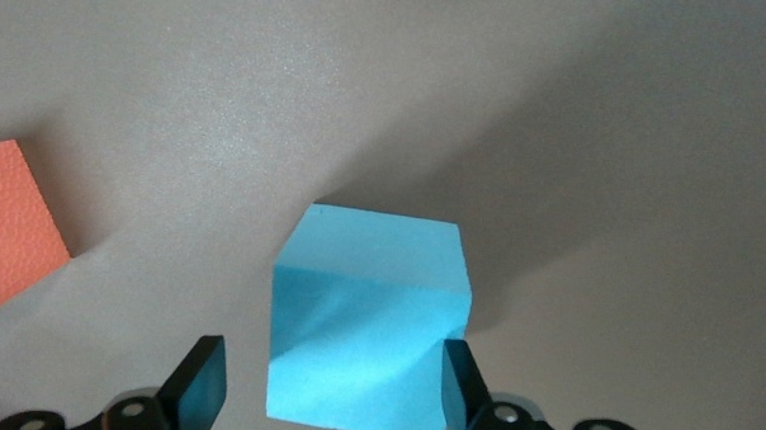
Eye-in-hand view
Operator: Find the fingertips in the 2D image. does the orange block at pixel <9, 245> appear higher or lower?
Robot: Higher
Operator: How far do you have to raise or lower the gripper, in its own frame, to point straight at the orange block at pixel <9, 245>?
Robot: Up by 3.6 centimeters
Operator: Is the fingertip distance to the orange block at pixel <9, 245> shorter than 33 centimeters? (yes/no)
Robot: Yes
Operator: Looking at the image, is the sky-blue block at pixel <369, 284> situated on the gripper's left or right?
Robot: Right
